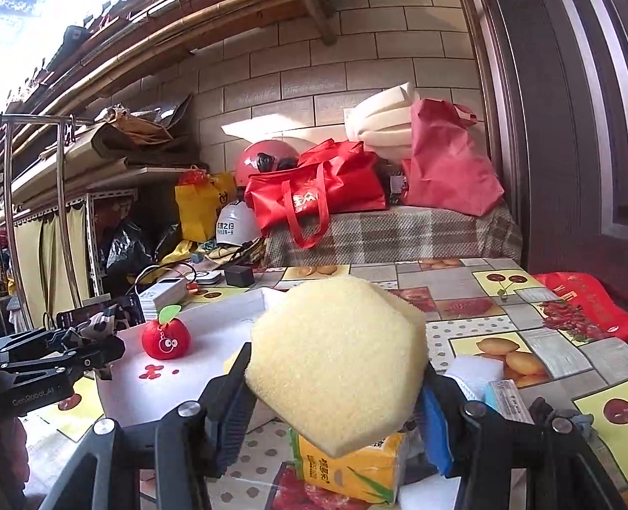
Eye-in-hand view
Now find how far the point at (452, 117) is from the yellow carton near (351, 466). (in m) ~0.962 m
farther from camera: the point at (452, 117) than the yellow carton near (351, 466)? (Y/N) Y
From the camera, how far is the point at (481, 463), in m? ~0.050 m
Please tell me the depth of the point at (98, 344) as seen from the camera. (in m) ~0.189 m
